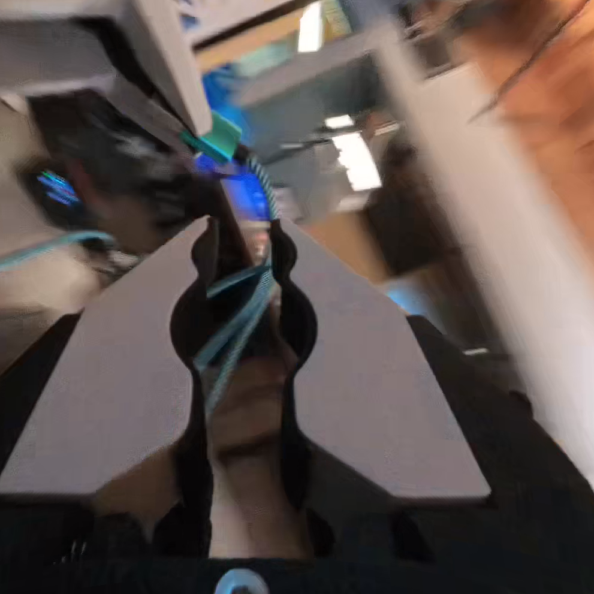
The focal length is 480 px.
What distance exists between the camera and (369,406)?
8.0 centimetres

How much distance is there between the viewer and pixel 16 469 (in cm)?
6.5

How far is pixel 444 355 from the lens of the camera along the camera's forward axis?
0.091 meters

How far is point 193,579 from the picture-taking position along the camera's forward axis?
5.3cm

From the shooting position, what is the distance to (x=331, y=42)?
4.081 m

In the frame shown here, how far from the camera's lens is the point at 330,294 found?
0.338ft

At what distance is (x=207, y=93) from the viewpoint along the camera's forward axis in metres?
2.118

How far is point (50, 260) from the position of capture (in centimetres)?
45.3

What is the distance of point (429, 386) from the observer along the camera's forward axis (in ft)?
0.275

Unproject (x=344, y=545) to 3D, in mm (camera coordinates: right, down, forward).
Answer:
(5, 29, 61)
